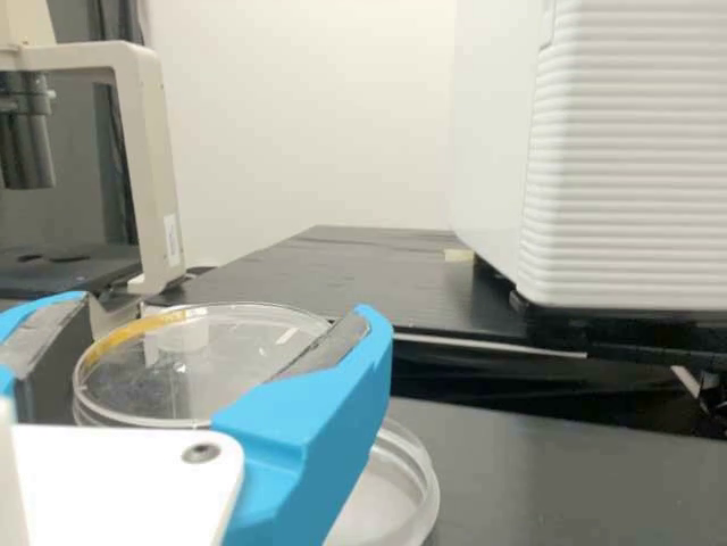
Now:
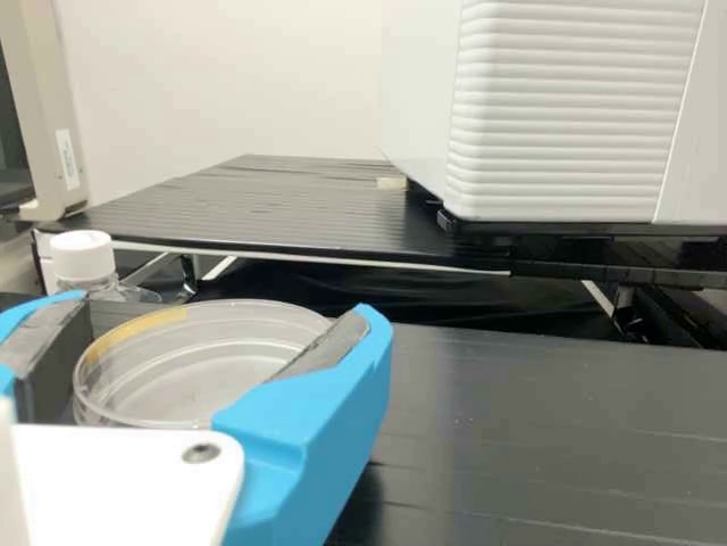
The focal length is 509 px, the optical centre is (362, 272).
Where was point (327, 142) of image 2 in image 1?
[396, 214]
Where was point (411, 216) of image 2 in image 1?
[480, 293]
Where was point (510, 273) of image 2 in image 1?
[586, 355]
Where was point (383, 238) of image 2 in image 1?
[452, 315]
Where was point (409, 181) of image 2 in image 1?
[477, 256]
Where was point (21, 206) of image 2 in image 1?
[129, 280]
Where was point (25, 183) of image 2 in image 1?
[134, 259]
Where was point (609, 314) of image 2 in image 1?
[694, 394]
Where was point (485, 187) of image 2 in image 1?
[559, 273]
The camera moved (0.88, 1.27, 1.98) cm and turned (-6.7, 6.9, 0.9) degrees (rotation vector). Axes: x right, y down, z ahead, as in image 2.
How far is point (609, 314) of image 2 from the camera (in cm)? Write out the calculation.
Same point in image 1: (694, 394)
Lens distortion: small
Without the rotation = (694, 394) rotated by (6.7, -6.9, -0.9) degrees = (609, 322)
Shift in y = 322 - 314 = 8 px, too small to triangulate
Depth ≈ 64.9 cm
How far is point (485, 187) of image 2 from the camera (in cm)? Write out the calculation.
Same point in image 1: (559, 273)
Lens distortion: small
Without the rotation = (559, 273) rotated by (6.7, -6.9, -0.9) degrees = (492, 212)
Shift in y = 212 - 187 = 25 px
Pixels from centre = 212 - 272 = -60 px
Depth = (focal length × move down - pixels from centre × move ahead) / shift = (509 × 1.27 - (-60) × 1.98) / 25 = (646.43 - (-118.8)) / 25 = 765.23 / 25 = 30.6 cm
